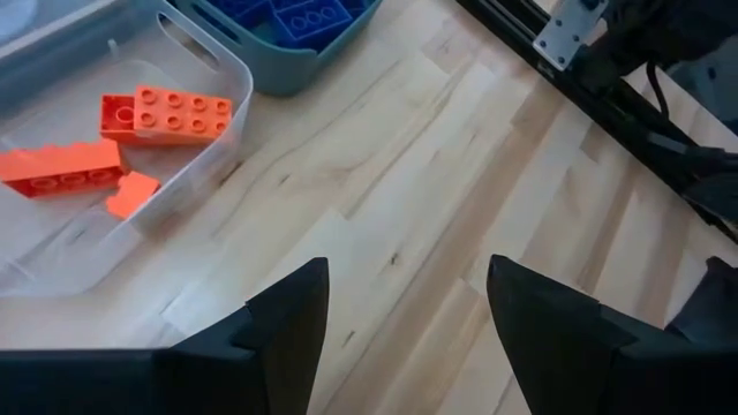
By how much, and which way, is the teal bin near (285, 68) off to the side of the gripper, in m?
The off-center distance of the teal bin near (285, 68) from the gripper centerline is 0.08 m to the left.
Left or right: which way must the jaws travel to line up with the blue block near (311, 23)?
From the hand's current position, the blue block near (311, 23) is to the left.
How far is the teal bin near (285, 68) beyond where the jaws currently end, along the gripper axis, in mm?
Ignoring sideways offset, the teal bin near (285, 68) is ahead of the fingertips along the tool axis by 227 mm.
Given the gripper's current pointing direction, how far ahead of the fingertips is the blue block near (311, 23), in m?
Looking down the gripper's axis, the fingertips are behind the blue block near (311, 23) by 0.28 m.
